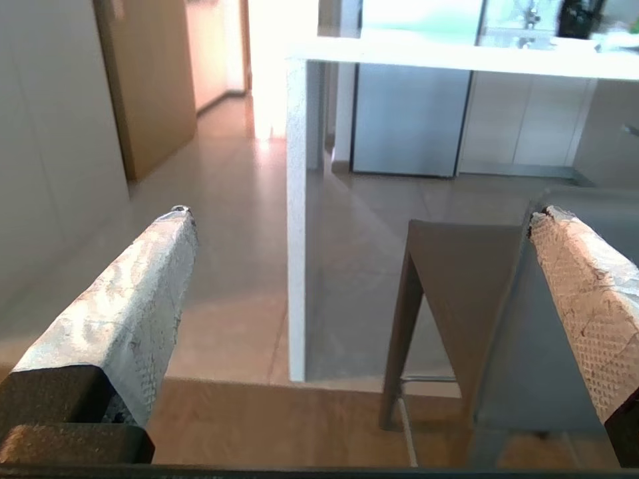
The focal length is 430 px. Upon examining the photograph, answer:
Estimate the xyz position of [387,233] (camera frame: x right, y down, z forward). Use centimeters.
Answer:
(30.2, -2.7, 192.7)

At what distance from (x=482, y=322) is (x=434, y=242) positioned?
0.655ft

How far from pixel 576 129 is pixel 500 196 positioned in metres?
0.663

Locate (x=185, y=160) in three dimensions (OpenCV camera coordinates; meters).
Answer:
(-0.838, -0.492, 2.734)

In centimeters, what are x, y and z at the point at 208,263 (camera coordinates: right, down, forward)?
(-42.5, 9.4, 167.4)

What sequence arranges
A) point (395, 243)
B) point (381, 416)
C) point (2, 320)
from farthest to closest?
point (395, 243), point (2, 320), point (381, 416)

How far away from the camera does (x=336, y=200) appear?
7.322 feet

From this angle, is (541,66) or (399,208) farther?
(399,208)

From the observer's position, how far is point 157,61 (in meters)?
2.522

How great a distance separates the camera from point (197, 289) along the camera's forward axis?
152.1cm

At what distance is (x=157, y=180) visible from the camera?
2.421 metres

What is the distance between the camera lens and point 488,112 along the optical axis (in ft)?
8.040

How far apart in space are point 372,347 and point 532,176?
1.863 m

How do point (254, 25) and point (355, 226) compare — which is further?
point (254, 25)

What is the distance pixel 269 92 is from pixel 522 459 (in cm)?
410.9

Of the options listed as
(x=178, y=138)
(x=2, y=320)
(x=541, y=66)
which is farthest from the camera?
(x=178, y=138)

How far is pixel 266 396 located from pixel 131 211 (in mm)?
1316

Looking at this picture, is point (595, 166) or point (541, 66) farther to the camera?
point (595, 166)

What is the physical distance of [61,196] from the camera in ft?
5.397

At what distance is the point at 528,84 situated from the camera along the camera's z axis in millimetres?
2365

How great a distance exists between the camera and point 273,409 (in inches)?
42.52

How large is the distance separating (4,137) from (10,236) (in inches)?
12.28

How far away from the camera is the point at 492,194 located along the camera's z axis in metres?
2.344
